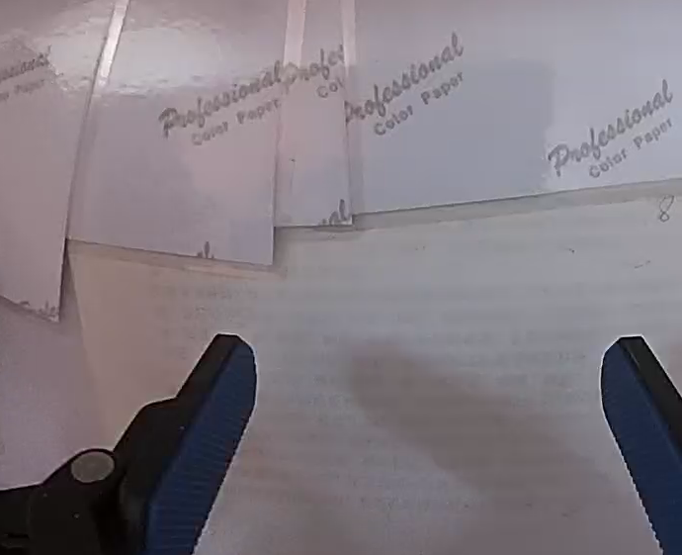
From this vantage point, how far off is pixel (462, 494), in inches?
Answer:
5.8 inches
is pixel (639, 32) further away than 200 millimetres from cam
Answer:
no
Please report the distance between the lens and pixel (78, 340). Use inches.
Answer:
6.3 inches
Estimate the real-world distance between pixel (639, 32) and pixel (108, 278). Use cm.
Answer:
14.2 centimetres
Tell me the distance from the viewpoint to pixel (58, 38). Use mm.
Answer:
138 millimetres
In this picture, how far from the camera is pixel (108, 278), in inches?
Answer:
6.0 inches
